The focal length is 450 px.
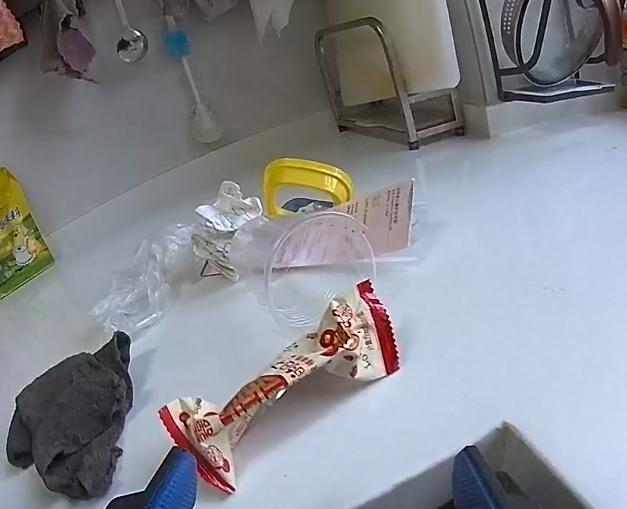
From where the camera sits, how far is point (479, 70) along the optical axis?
18.62 inches

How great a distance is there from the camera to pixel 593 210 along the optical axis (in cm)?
29.2

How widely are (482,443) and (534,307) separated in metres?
0.091

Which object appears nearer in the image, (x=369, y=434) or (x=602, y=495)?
(x=602, y=495)

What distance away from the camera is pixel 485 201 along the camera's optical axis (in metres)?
0.344

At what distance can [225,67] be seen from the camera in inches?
24.18

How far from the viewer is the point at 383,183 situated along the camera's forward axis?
0.435 meters

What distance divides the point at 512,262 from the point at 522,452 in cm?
13.7

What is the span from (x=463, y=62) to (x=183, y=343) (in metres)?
0.437

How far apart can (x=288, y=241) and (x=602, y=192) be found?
26.1 centimetres

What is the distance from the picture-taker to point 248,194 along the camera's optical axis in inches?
20.99

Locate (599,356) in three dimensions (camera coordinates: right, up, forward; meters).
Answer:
(0.135, -0.041, 0.175)

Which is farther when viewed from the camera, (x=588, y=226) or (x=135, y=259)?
(x=135, y=259)

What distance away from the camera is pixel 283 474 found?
0.557 ft

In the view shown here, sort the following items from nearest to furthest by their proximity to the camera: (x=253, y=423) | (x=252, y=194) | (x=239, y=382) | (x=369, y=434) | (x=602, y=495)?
(x=602, y=495) < (x=369, y=434) < (x=253, y=423) < (x=239, y=382) < (x=252, y=194)

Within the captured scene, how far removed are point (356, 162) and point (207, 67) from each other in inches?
10.95

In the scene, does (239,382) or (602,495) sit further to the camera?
(239,382)

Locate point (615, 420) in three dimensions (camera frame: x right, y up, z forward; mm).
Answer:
(125, -61, 142)

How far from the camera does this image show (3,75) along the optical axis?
497mm

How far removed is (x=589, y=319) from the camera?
197mm

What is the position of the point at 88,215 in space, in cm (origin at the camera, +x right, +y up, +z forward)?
(-33.4, 7.2, 60.9)

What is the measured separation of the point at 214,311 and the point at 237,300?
0.059ft

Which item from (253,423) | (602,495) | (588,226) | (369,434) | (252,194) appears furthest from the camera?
(252,194)
